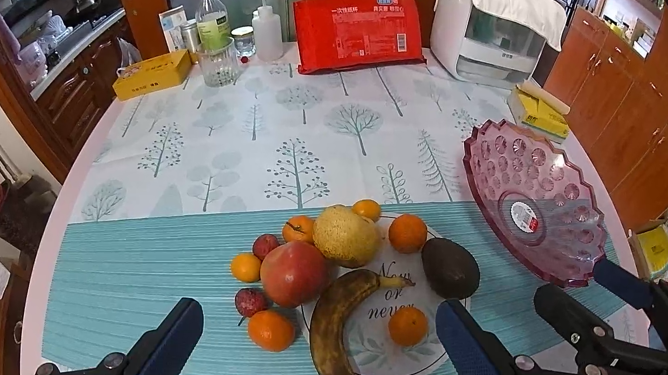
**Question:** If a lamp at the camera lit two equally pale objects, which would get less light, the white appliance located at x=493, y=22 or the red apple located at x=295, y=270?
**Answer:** the white appliance

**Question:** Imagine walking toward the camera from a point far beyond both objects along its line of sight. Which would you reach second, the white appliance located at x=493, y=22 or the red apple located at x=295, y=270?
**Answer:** the red apple

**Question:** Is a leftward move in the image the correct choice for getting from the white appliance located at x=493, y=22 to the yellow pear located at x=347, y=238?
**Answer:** yes

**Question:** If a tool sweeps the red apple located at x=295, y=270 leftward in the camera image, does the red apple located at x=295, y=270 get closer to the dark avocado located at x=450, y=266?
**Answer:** no

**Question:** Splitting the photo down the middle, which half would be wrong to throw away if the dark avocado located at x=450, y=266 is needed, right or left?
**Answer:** right

